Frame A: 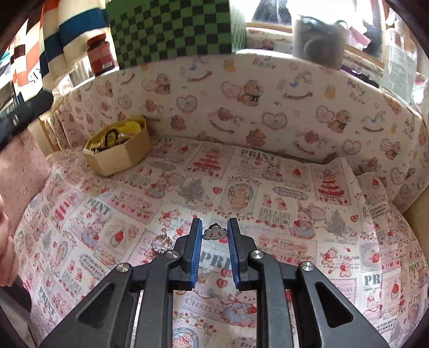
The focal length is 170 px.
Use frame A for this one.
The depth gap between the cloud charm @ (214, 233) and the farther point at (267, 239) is 1.0 in.
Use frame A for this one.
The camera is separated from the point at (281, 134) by 8.6 in.
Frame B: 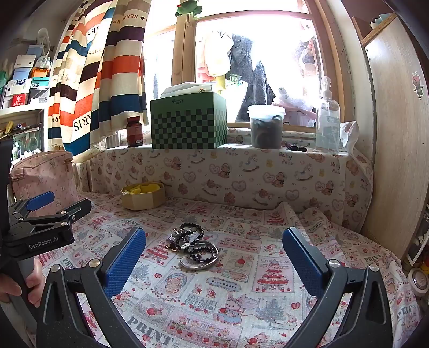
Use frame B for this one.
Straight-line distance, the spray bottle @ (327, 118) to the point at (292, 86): 23.8 in.
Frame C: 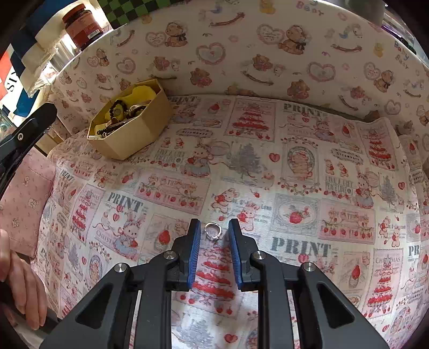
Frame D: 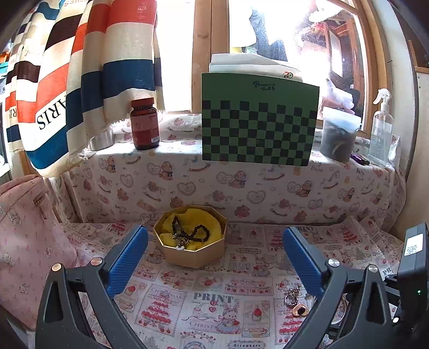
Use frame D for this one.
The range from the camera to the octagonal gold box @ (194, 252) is 8.2 in.
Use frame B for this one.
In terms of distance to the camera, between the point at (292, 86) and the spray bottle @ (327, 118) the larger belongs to the point at (292, 86).
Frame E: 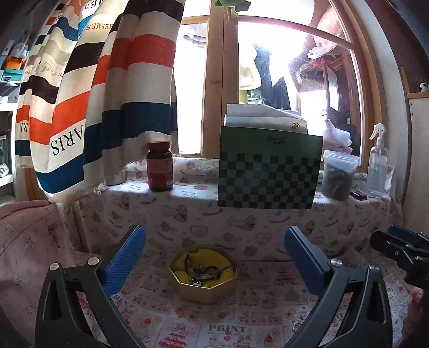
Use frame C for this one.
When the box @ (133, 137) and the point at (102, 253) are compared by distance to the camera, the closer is the point at (102, 253).
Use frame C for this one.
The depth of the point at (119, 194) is 6.3 in.
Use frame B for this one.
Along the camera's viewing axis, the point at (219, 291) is 6.5 in out.
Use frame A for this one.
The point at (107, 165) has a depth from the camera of 8.1 in.
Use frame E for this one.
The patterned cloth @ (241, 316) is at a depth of 7.3 in.
